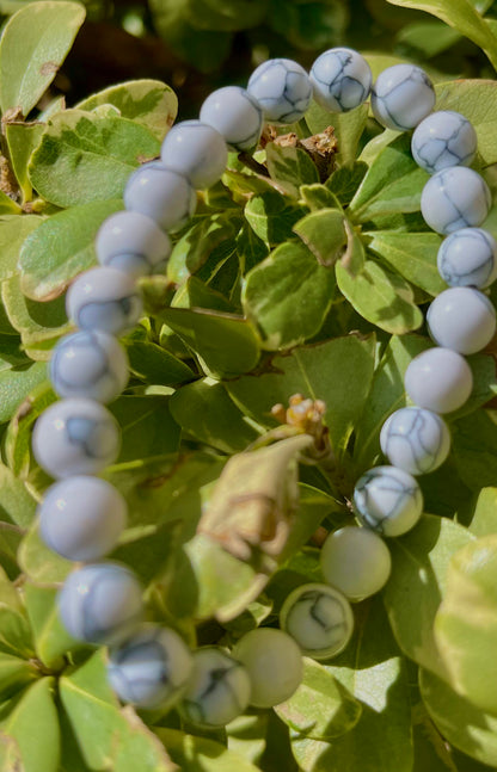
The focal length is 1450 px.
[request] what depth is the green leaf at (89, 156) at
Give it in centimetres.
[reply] 16.2 centimeters
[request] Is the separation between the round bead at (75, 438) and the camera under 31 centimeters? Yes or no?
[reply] yes
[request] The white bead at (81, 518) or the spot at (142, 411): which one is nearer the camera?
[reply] the white bead at (81, 518)
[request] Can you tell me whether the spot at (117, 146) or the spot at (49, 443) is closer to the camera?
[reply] the spot at (49, 443)
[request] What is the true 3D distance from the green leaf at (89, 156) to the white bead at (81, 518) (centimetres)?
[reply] 4.8 centimeters
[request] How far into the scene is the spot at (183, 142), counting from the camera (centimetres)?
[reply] 15.0 centimeters
